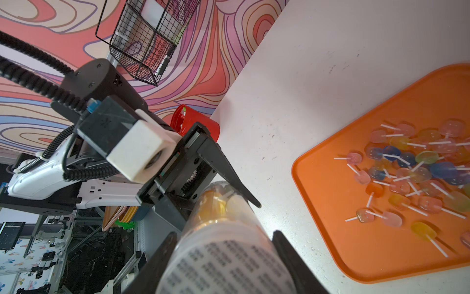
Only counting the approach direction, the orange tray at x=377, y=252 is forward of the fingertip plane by ten centimetres.
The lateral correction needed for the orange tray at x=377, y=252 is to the right.
